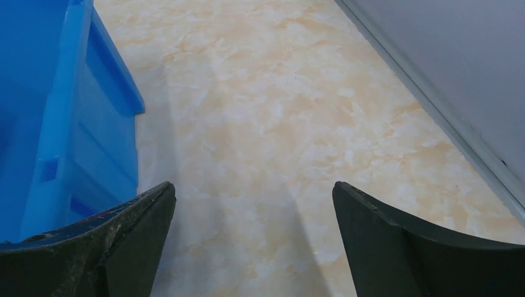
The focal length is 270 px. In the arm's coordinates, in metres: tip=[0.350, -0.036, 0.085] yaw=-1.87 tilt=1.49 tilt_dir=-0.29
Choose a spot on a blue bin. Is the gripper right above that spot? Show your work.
Blue bin: at (72, 102)
Going straight down, the gripper lands at: (259, 230)
Offset right in the picture ≈ -0.090 m
Offset up in the picture ≈ 0.026 m
Picture right, in the arm's axes = (cos(yaw), sin(yaw)) = (cos(-1.87), sin(-1.87)) = (-0.295, -0.956)
Picture up, in the arm's axes = (-sin(yaw), cos(yaw)) = (0.956, -0.295)
Move = offset right × picture right + offset up × picture up = -0.090 × (-0.295, -0.956) + 0.026 × (0.956, -0.295) = (0.051, 0.078) m
Target = tip + move = (0.350, -0.036) + (0.051, 0.078) = (0.401, 0.042) m
Distance to move = √(0.051² + 0.078²) = 0.093 m
Lined up (within 0.02 m)? 0.093 ≥ 0.02, so no
